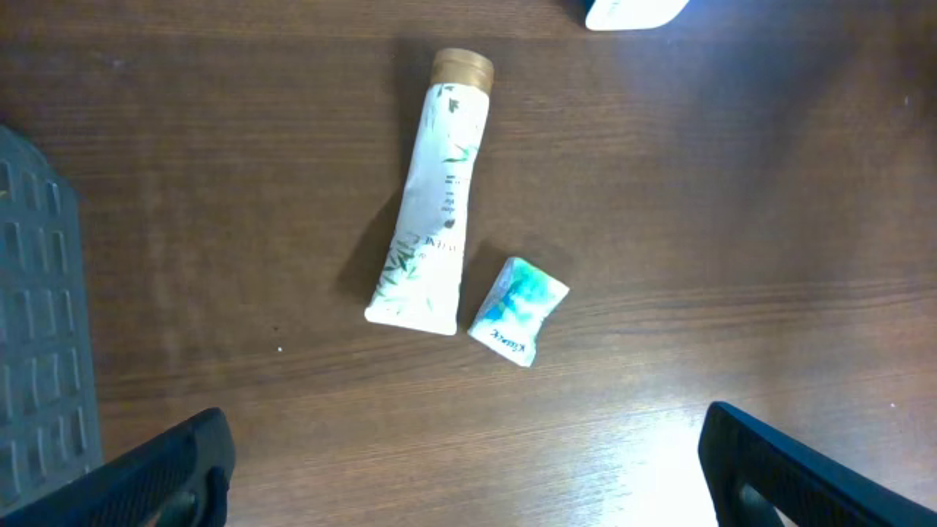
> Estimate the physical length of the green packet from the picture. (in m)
Best guess, 0.071 m.
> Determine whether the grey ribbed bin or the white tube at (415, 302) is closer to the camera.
The grey ribbed bin sits closer.
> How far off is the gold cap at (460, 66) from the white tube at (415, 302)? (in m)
Around 0.177 m.
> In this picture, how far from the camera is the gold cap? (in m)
0.349 m, roughly.
